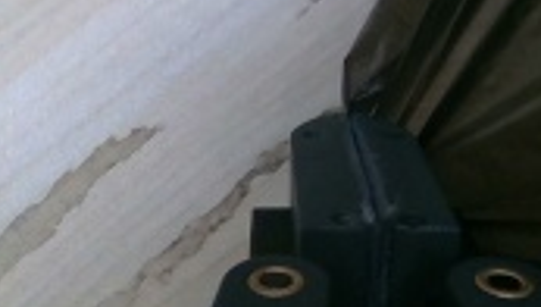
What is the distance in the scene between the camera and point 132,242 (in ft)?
0.455

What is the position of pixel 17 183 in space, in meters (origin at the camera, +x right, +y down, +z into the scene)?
(-0.053, 0.006, 0.143)

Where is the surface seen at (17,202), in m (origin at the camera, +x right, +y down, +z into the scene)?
(-0.052, 0.010, 0.142)

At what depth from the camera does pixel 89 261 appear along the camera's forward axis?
0.139 meters

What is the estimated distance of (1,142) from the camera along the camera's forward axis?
5.71 inches

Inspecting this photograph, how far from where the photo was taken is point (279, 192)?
0.138 meters

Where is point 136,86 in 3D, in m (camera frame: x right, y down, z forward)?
(-0.029, -0.014, 0.145)

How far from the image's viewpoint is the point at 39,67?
14.8 centimetres

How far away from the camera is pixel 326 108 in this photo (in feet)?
0.454

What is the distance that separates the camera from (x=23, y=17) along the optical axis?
15.1 centimetres

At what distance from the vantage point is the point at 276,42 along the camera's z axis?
145 mm

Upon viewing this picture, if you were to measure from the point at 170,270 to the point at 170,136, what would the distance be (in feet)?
0.090

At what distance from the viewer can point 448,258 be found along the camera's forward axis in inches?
3.23
